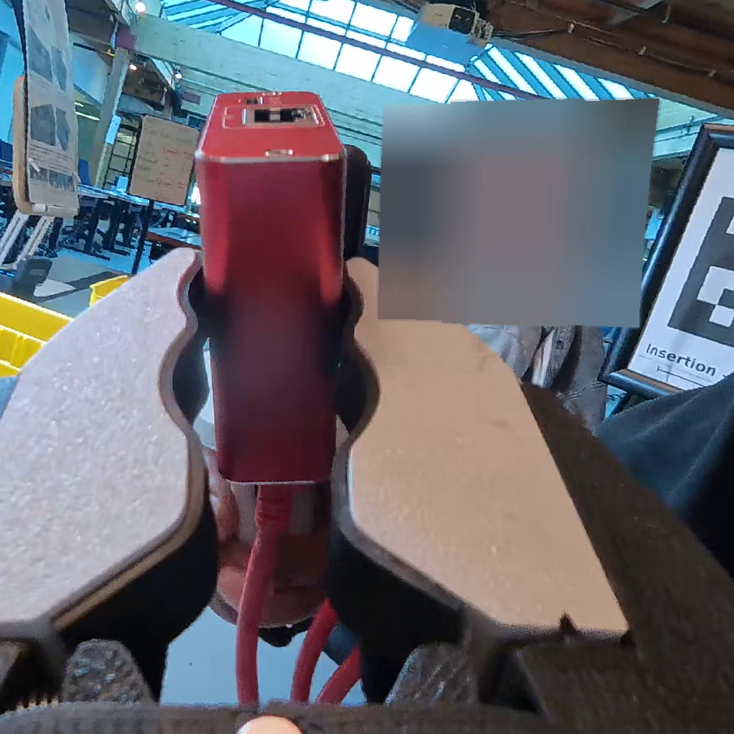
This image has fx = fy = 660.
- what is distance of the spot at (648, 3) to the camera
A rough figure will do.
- 450 centimeters
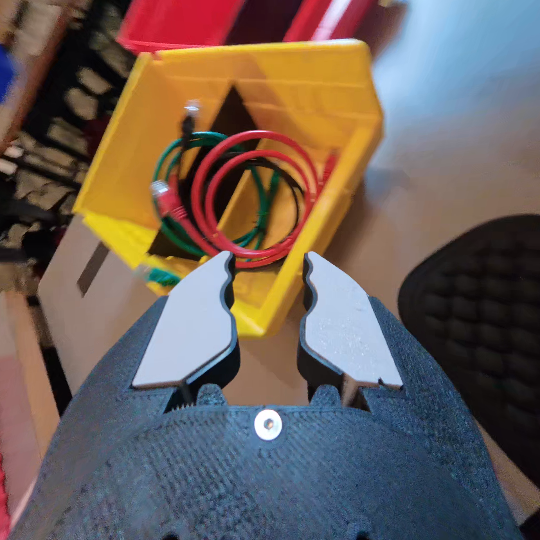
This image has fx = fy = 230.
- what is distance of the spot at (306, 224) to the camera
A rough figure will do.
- 19 centimeters
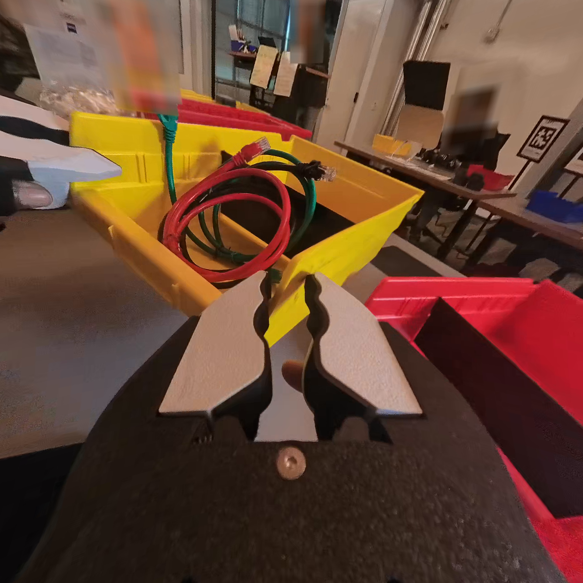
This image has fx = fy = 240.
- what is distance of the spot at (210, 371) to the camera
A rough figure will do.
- 7 centimeters
